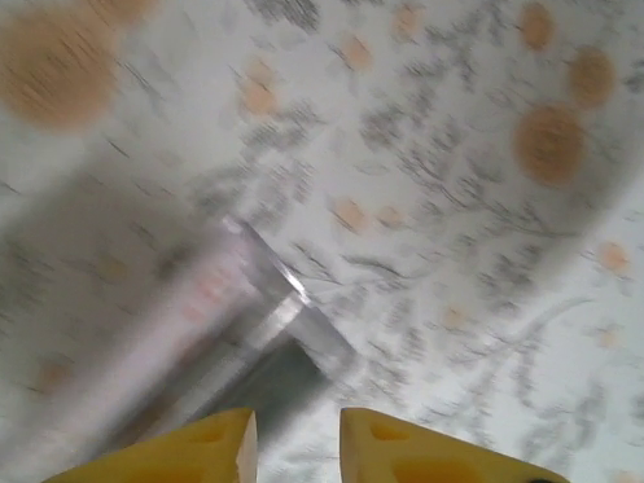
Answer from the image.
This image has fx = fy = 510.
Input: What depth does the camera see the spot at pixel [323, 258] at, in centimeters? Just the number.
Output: 21.5
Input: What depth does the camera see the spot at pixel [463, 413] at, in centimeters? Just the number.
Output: 23.7
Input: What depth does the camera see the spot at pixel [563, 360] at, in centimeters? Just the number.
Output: 25.4
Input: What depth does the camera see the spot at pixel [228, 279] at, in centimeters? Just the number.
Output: 20.2
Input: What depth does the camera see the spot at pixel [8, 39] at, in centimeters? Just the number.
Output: 17.6
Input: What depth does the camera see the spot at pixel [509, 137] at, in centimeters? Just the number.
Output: 24.1
